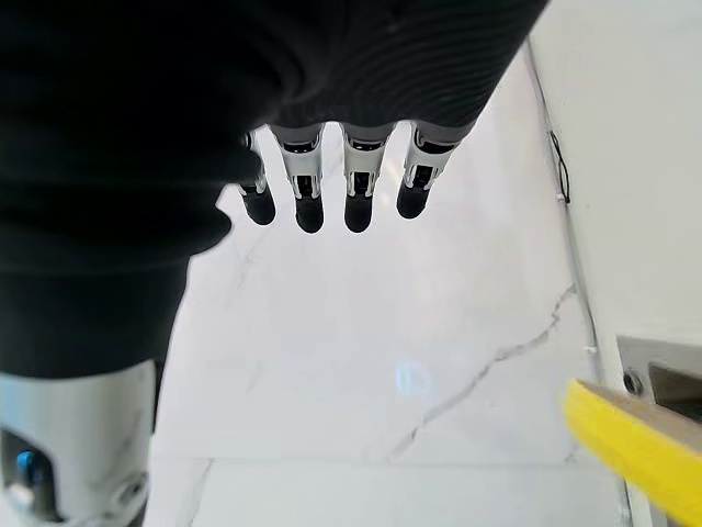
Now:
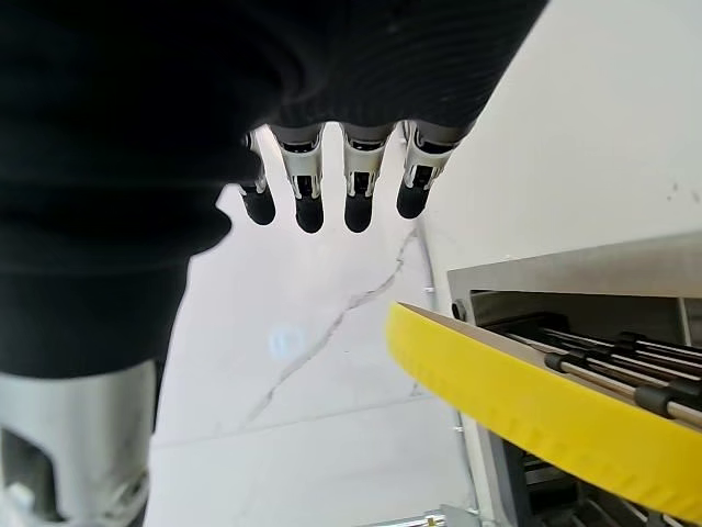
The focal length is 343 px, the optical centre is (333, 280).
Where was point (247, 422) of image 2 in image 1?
[390, 455]
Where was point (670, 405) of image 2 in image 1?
out of view
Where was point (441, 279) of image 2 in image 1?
[606, 340]
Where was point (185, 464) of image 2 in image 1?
[335, 483]
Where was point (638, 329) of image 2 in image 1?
out of view
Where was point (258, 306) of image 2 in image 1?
[405, 349]
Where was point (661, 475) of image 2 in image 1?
out of view
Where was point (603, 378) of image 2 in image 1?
out of view
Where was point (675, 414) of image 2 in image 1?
out of view
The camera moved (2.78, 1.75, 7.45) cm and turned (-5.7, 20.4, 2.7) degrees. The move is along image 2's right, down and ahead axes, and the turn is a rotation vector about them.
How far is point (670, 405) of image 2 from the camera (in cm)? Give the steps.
Match in image 1: out of view, so can't triangulate
Estimated depth ≈ 11.1 cm
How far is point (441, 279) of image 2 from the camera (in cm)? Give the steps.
Match in image 1: (606, 340)
Lens distortion: small
With the camera's turn undone = (606, 340) rotated by (5.7, -20.4, -2.7) degrees = (445, 290)
Disparity in y = 290 − 279 = 11 px
Pixels from centre = 290 − 280 = 10 px
Depth = (focal length × move down − pixels from centre × move ahead) ÷ disparity = (343 × 1.75 − 10 × 7.45) ÷ 11 = (600.25 − 74.5) ÷ 11 = 525.75 ÷ 11 = 47.8 cm
